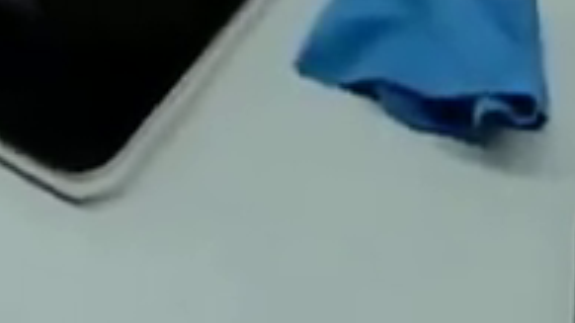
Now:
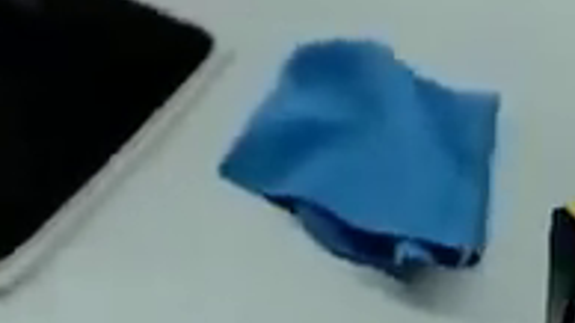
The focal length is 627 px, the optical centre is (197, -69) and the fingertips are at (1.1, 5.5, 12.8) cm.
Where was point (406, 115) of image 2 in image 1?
[456, 5]
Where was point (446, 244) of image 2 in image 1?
[522, 93]
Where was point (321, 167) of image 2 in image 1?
[389, 53]
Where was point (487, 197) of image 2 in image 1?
[542, 69]
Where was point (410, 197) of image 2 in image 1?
[476, 68]
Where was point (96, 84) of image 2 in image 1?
[157, 16]
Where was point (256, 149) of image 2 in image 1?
[325, 45]
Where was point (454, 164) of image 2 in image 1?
[509, 41]
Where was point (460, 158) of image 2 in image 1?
[513, 36]
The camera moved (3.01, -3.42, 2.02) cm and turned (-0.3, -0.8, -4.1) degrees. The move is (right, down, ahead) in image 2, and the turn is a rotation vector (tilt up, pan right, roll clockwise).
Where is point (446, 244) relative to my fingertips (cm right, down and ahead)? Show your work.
Match in image 1: (522, 93)
Lens distortion: too large to triangulate
Depth by eye ≈ 17.0 cm
Right of the camera ≈ 7.9 cm
Down from the camera ≈ 9.9 cm
From the fingertips = (right, down, depth) - fingertips = (7.9, 9.9, 17.0) - (1.1, 5.5, 12.8) = (6.8, 4.4, 4.2) cm
Would the fingertips close on that exact spot? no
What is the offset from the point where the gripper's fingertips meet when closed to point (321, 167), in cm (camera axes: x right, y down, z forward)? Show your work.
Match in image 1: (389, 53)
Lens distortion: too large to triangulate
Depth by eye ≈ 22.1 cm
Right of the camera ≈ 4.7 cm
Down from the camera ≈ 8.9 cm
From the fingertips = (right, down, depth) - fingertips = (4.7, 8.9, 22.1) - (1.1, 5.5, 12.8) = (3.6, 3.4, 9.3) cm
Would the fingertips close on that exact spot? no
